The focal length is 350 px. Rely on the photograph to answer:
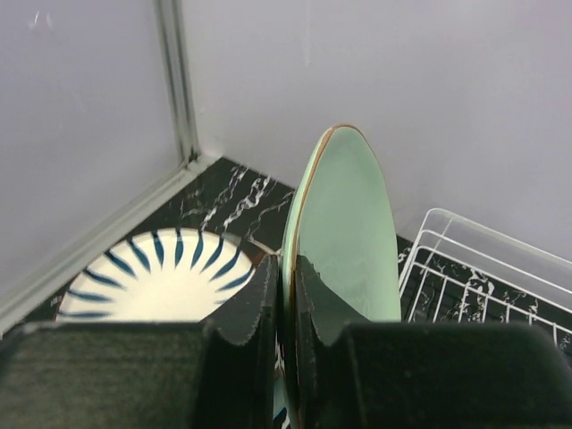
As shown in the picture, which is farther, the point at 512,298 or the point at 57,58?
the point at 512,298

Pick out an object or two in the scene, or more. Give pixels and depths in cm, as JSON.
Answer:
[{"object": "green plate", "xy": [344, 224], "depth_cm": 20.0}]

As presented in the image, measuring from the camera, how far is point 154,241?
1.351ft

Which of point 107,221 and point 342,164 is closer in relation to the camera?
point 342,164

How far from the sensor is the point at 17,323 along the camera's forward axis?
0.430 m

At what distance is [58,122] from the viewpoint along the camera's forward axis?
0.466 m

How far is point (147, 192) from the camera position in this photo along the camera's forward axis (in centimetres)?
64.9

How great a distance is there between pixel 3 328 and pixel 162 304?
0.241 m

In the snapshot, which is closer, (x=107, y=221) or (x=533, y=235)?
(x=533, y=235)

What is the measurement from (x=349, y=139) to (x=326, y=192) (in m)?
0.037

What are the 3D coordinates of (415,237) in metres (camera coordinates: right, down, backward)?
(0.208, 0.031, -0.579)

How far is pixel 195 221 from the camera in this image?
574 millimetres

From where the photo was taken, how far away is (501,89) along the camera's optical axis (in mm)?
382

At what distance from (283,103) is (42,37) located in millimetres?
314

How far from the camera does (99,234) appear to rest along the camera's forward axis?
0.558m

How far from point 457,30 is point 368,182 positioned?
26.3 cm

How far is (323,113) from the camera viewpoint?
0.520 m

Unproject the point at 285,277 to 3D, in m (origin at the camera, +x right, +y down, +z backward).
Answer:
(-0.001, 0.020, -0.120)
